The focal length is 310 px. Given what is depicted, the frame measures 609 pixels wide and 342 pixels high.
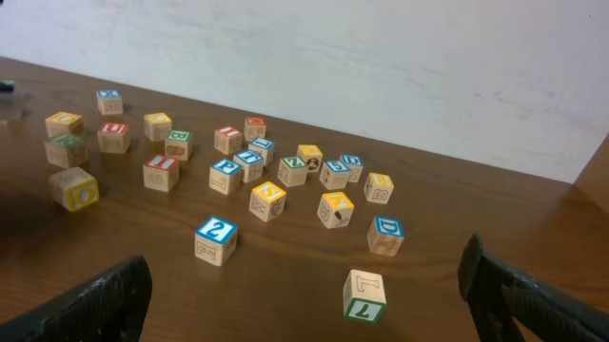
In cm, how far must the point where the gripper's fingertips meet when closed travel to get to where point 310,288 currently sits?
21.2

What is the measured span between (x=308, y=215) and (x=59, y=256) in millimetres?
249

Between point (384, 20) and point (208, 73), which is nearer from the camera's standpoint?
point (384, 20)

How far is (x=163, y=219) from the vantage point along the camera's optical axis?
1.073ft

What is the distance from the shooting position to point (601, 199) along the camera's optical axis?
22.81 inches

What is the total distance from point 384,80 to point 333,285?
40.2cm

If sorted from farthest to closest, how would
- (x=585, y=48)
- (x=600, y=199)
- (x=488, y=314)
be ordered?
(x=600, y=199) > (x=585, y=48) > (x=488, y=314)

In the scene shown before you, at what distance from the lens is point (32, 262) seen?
10.10 inches

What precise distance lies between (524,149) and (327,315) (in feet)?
1.858

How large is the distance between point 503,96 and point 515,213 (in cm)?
21.9

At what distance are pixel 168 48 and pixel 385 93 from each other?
1.347 ft

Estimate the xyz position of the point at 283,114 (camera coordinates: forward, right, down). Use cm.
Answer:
(61.4, -3.6, -10.9)

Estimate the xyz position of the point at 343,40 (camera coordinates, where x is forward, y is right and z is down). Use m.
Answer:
(0.538, 0.073, -0.226)

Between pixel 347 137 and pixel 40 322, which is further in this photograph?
pixel 347 137

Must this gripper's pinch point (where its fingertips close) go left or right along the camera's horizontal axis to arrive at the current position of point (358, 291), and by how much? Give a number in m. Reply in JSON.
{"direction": "right", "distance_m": 0.049}

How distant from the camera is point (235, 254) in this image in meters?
0.308

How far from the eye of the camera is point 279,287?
0.938 feet

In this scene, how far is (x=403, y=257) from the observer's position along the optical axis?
35.2cm

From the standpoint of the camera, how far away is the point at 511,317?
0.081 meters

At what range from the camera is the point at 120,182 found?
0.362 m

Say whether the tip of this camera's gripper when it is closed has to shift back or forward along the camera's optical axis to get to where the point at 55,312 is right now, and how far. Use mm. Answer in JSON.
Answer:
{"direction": "back", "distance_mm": 31}

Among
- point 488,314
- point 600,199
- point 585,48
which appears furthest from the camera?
point 600,199

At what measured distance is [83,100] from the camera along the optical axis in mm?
517

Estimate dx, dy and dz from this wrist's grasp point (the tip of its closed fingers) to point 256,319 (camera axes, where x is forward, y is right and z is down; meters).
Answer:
(0.160, -0.037, 0.090)

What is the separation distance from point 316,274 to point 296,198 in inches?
4.78

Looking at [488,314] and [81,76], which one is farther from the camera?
[81,76]

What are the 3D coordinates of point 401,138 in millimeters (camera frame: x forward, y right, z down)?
(617, 199, -63)
